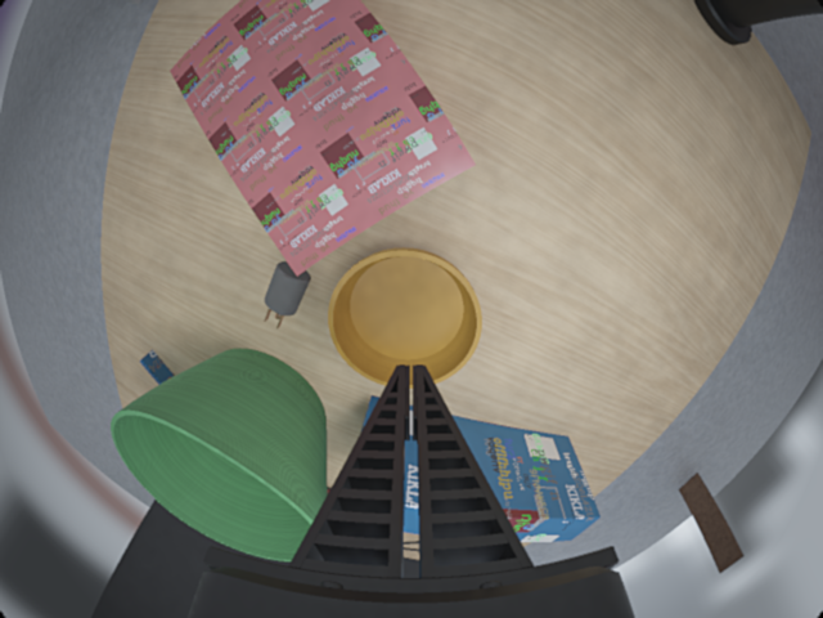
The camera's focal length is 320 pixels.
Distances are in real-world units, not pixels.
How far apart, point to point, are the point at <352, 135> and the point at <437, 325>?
About 163 mm.
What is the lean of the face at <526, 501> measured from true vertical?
About 0 degrees.
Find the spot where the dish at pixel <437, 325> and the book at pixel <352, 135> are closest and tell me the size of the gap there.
About 17 mm.
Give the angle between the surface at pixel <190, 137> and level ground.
About 0 degrees.
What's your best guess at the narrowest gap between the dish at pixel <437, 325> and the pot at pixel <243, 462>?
About 60 mm.
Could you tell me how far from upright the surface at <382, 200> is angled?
About 90 degrees.
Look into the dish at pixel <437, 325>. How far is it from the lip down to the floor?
About 28 mm.
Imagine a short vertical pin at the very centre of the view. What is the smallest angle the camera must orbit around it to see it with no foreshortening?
About 65 degrees.
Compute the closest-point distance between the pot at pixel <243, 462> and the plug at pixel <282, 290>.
About 42 mm.
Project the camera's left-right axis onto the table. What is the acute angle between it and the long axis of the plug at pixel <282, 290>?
About 60 degrees.
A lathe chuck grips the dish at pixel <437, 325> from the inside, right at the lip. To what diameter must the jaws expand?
About 110 mm.
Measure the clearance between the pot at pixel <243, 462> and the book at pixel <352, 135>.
About 97 mm.
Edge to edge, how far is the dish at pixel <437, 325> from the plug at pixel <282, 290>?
About 24 mm.
